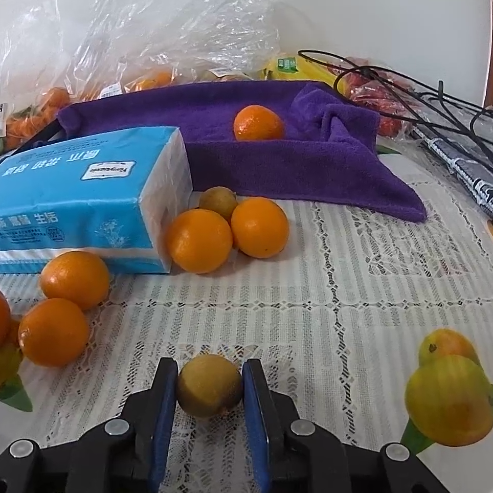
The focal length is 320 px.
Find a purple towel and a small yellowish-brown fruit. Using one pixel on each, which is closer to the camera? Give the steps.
Purple towel: pixel (307, 165), depth ≈ 19.4 cm
Small yellowish-brown fruit: pixel (209, 385), depth ≈ 10.3 cm
Depths: 10.3 < 19.4
Closer to the camera: small yellowish-brown fruit
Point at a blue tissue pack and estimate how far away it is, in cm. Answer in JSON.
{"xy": [71, 202], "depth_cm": 14.0}
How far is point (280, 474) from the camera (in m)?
0.06
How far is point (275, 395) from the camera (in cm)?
9.2
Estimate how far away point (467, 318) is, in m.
0.13
